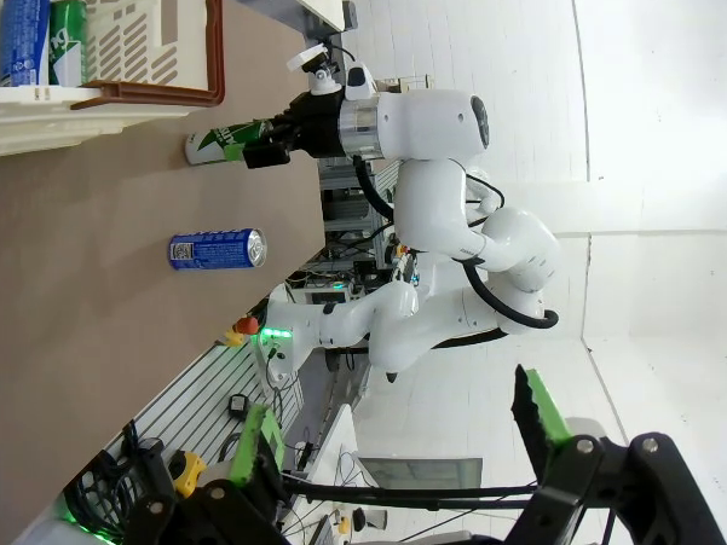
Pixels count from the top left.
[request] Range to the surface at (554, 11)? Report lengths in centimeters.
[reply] The surface at (554, 11) is at a depth of 339.5 cm.
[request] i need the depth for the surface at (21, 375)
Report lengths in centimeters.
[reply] The surface at (21, 375) lies at roughly 32.4 cm from the camera.
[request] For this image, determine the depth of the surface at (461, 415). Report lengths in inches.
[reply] The depth of the surface at (461, 415) is 149.7 in.
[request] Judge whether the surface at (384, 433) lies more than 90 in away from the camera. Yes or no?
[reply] yes
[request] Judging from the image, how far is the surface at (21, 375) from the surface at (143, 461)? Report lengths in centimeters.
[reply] The estimated distance from the surface at (143, 461) to the surface at (21, 375) is 36.9 cm.
